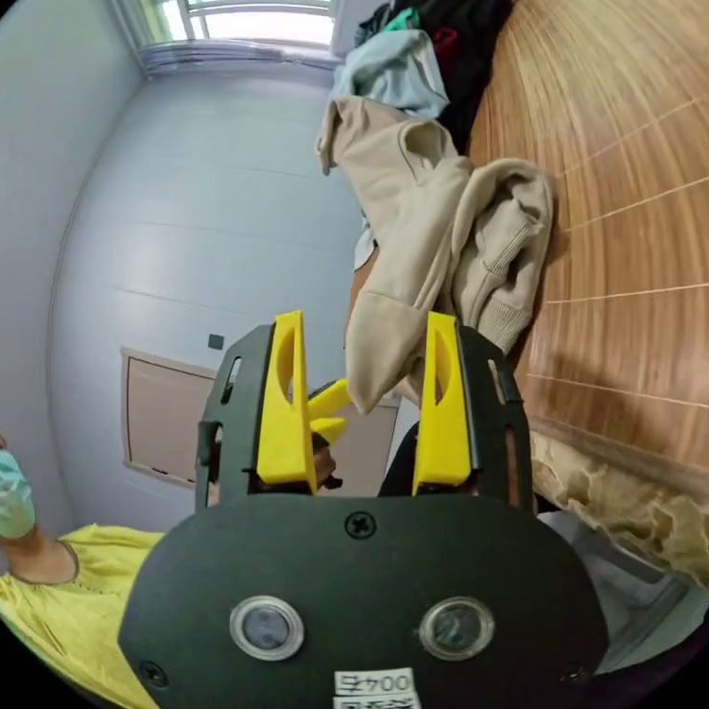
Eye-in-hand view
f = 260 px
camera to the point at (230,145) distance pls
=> Approximately 174.3 cm
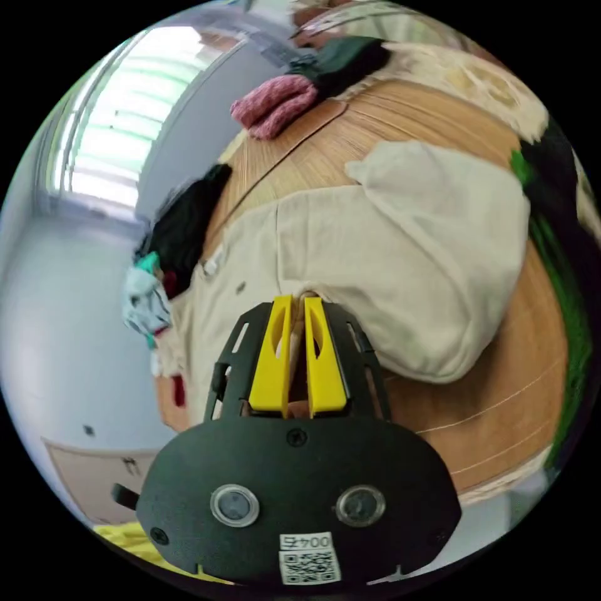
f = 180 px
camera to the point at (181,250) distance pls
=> Approximately 66.2 cm
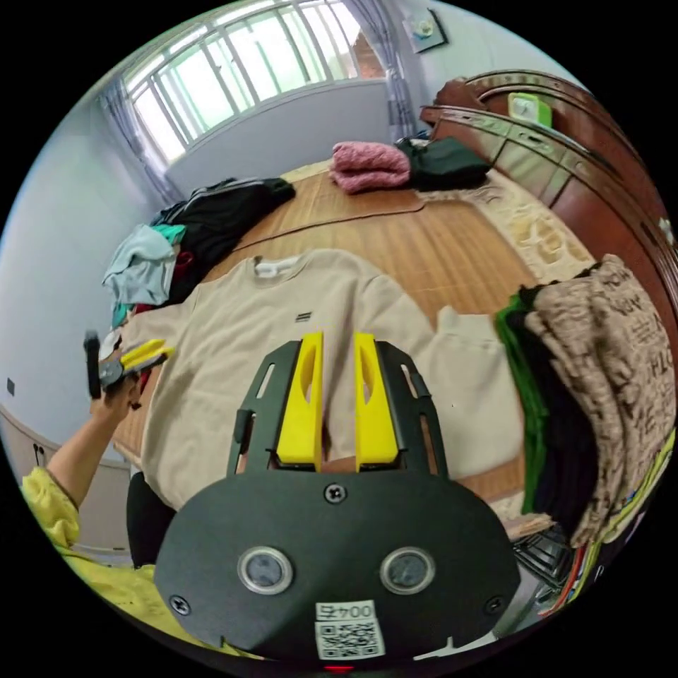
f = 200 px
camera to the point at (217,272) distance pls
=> Approximately 65.7 cm
